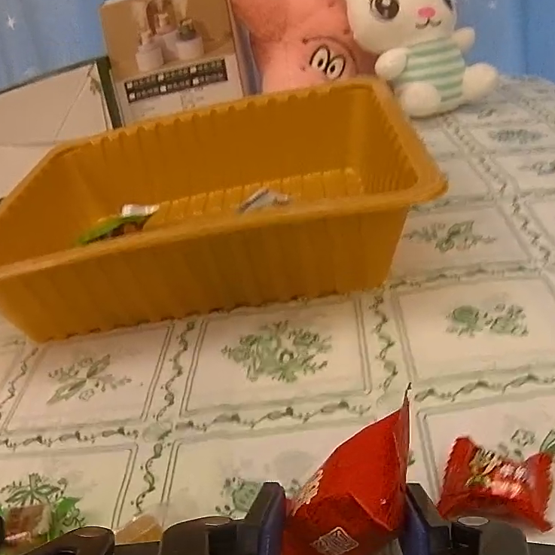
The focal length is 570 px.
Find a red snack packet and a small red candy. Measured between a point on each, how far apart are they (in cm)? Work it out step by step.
Red snack packet: pixel (347, 504), depth ~ 12.4 cm
Small red candy: pixel (498, 482), depth ~ 17.0 cm
Difference across the image ~ 4.8 cm
Depth difference = 17.0 - 12.4 = 4.6 cm
Distance = sqrt(difference across the image**2 + depth difference**2) = sqrt(4.8**2 + 4.6**2) = 6.6 cm
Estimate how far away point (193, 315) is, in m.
0.30
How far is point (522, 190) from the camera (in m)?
0.37
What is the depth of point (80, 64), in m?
0.47
